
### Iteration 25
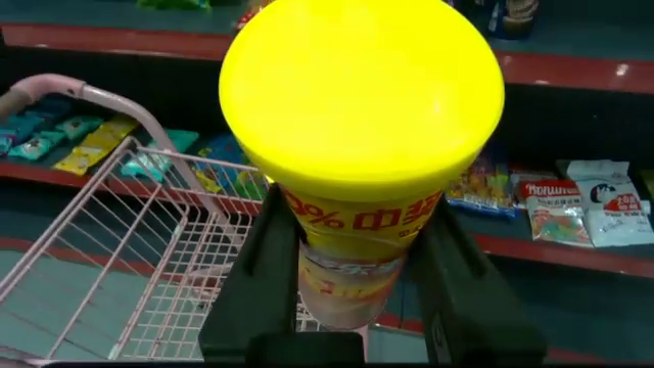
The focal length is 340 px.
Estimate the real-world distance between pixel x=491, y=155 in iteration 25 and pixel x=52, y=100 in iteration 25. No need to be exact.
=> 142 cm.
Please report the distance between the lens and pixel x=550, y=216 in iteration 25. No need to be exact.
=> 76 cm.

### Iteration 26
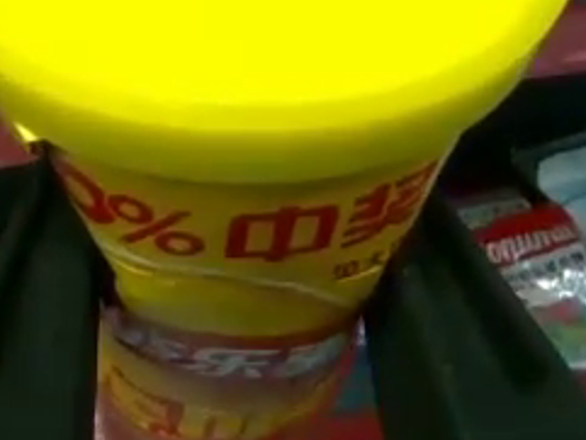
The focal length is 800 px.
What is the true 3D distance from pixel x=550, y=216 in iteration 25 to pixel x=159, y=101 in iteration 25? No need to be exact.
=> 113 cm.
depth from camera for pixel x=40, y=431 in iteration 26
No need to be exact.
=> 7 cm.
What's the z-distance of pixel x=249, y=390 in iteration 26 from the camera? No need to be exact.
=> 11 cm.
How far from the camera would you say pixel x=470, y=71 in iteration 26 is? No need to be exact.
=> 6 cm.
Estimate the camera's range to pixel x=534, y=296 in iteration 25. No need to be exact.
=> 107 cm.
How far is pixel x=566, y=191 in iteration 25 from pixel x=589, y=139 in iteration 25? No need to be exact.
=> 20 cm.
